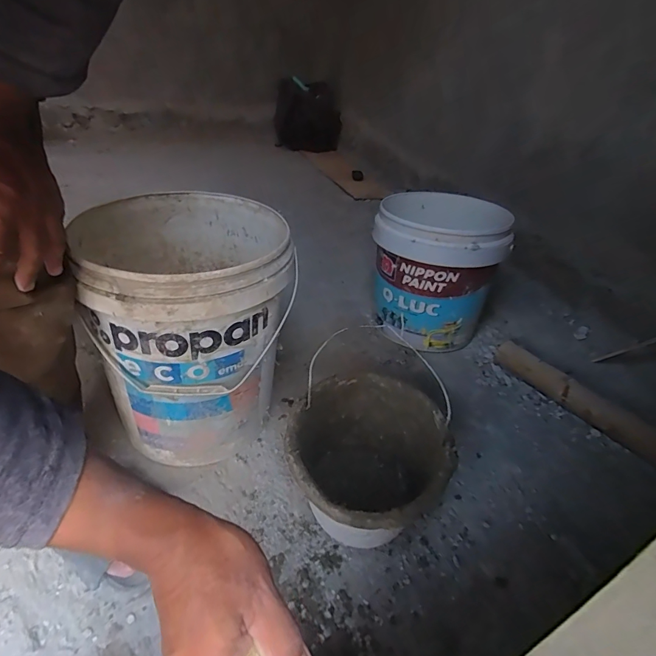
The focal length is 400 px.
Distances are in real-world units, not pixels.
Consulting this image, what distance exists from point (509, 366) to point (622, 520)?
1.098ft

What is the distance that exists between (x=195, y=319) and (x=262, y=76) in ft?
8.151

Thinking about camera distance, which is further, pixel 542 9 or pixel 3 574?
pixel 542 9

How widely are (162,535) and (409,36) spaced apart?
1.951m

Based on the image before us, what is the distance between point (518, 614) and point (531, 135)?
1232 mm

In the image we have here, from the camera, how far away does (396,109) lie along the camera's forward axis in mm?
1783

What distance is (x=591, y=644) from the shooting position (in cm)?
11.4

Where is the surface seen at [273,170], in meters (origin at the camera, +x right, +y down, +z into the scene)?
(-0.351, -1.001, 2.480)

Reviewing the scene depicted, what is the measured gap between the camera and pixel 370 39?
1.893 m

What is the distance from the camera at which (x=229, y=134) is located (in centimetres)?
255.2

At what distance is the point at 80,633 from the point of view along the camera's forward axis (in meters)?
0.487

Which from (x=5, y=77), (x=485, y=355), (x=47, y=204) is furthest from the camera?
(x=485, y=355)

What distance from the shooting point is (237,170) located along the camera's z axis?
2586 mm

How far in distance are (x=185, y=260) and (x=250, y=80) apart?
2.209 m

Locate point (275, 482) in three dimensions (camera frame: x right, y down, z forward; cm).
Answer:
(-8.7, 24.7, 66.0)

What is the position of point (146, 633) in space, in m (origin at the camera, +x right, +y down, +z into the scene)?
(-0.217, 0.360, 0.491)

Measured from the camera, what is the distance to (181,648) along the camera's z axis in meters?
0.233

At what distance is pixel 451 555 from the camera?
0.600 m

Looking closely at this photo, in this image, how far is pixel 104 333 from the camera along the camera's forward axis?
0.530 meters

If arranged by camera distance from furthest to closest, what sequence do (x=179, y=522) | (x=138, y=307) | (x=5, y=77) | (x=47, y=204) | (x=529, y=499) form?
(x=529, y=499) → (x=138, y=307) → (x=47, y=204) → (x=5, y=77) → (x=179, y=522)

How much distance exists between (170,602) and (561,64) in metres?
1.403

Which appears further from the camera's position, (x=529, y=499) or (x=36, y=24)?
(x=529, y=499)
